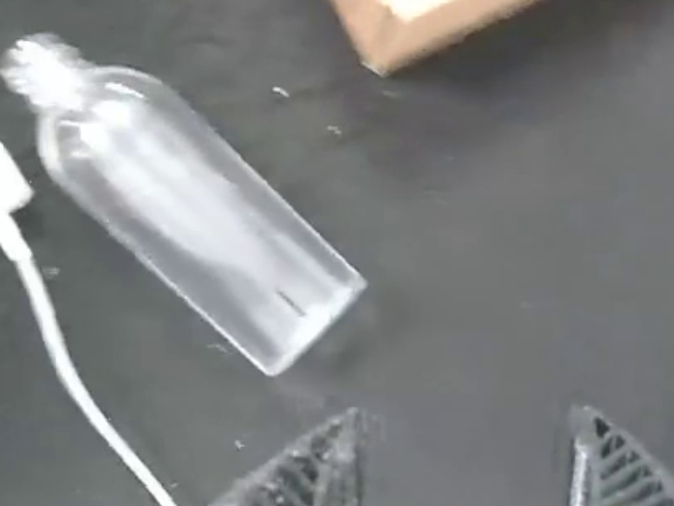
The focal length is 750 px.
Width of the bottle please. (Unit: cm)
~4.6 cm
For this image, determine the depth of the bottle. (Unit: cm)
~22.9 cm
